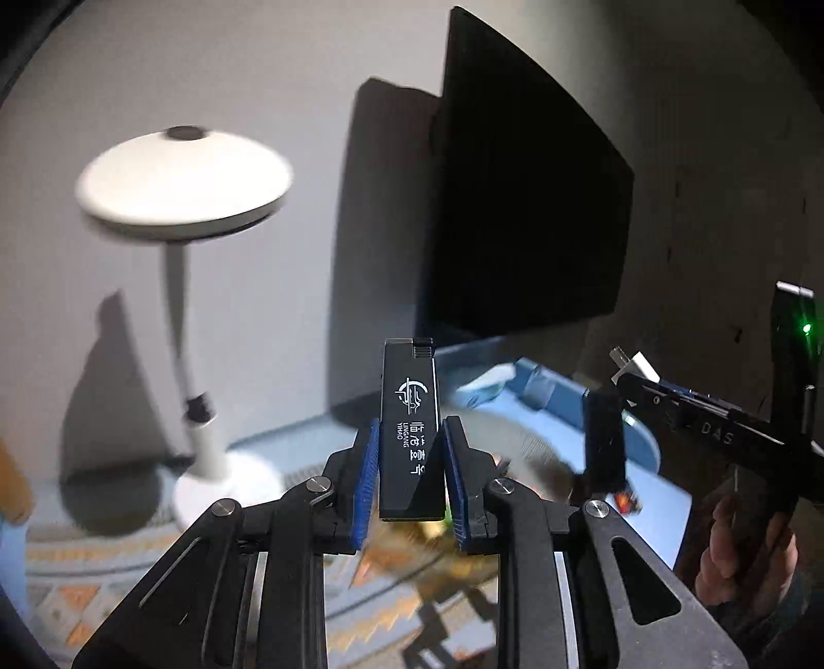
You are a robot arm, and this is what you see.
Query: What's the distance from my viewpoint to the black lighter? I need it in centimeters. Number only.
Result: 12.5
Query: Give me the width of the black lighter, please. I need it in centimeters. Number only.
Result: 2.3
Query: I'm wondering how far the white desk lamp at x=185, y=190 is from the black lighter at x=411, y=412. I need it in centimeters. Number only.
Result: 16.9
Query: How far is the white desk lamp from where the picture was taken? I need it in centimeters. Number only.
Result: 12.9
